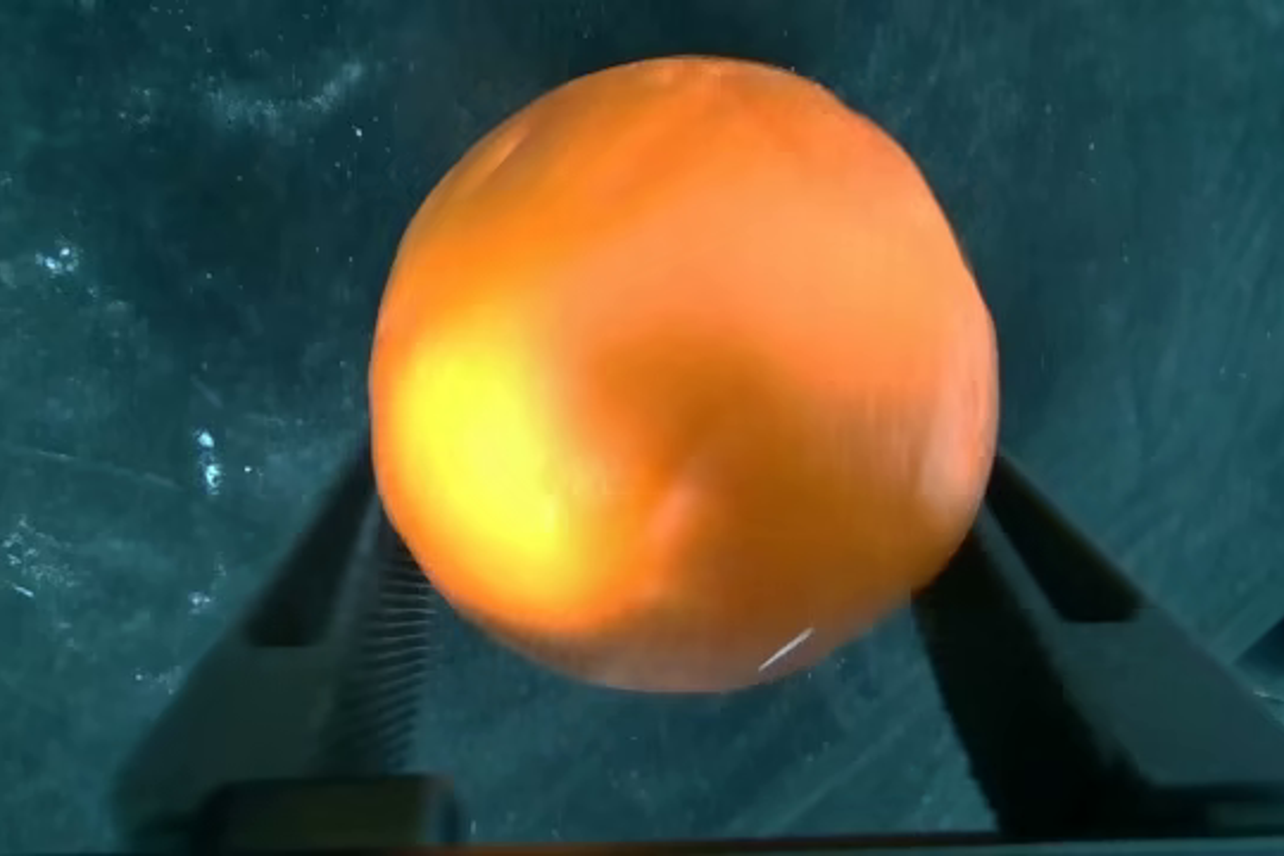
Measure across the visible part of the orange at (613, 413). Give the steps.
Real span ≈ 5.7 cm
Edge pixels: (400, 532), (949, 227)
Span in the image = √((949 − 400)² + (532 − 227)²) = 628 px
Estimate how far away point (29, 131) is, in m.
0.09
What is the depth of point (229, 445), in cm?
11.6
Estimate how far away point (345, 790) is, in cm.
6.1
